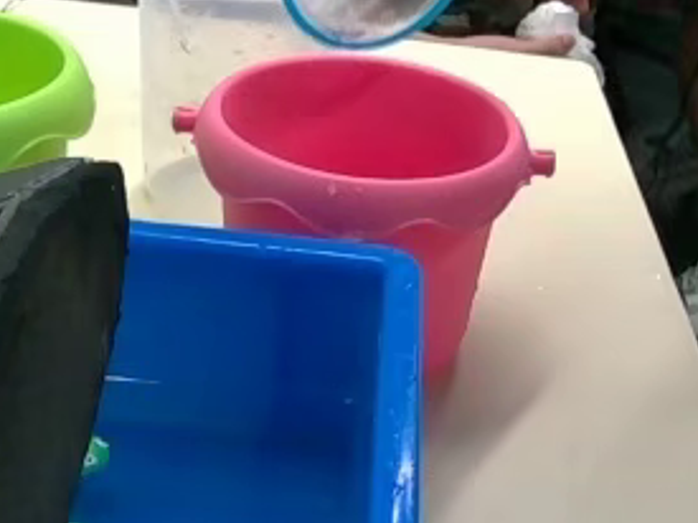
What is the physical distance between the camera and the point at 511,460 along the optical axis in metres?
0.33

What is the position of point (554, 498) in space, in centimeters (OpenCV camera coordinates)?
(6.6, 7.6, 31.7)

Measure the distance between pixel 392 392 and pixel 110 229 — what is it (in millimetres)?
147

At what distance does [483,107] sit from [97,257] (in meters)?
0.28

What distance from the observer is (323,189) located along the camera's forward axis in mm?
299

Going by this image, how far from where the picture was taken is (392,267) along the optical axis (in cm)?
27.9

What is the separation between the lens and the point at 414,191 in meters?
0.30

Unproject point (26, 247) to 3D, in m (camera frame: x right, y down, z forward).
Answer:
(-0.023, -0.001, 0.071)

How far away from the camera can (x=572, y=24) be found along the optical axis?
2.902 feet

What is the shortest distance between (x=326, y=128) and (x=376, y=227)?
0.08 m

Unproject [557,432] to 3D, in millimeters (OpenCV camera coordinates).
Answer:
(73, 60, 345)

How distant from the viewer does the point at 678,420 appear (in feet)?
1.17

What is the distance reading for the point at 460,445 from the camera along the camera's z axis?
33.6 centimetres

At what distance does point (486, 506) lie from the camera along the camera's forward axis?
312 mm

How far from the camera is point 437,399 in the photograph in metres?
0.35
